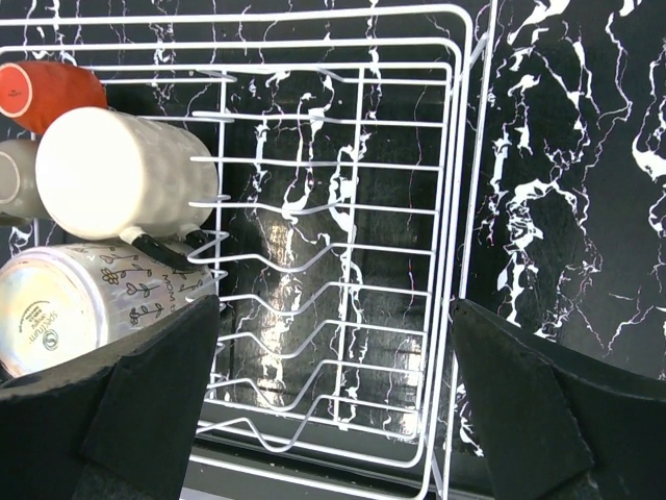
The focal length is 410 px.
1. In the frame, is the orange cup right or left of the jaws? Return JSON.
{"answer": "left"}
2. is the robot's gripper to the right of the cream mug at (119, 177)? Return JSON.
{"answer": true}
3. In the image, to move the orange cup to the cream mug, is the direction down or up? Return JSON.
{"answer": "down"}
